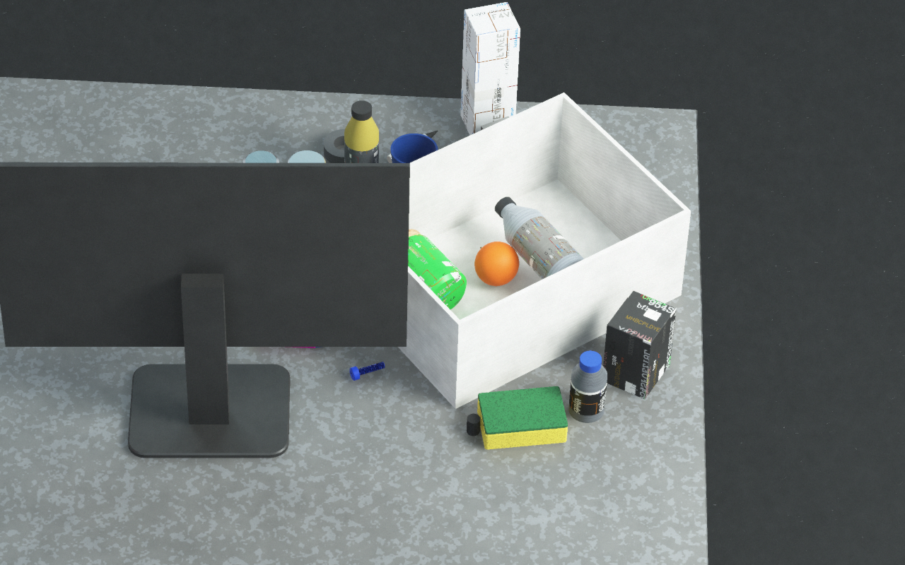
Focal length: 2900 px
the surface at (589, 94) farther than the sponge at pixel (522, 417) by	1.52 m
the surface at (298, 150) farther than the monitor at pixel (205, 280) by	0.59 m
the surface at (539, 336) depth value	4.06 m
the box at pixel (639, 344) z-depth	4.00 m
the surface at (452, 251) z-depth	4.26 m
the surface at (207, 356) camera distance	3.90 m
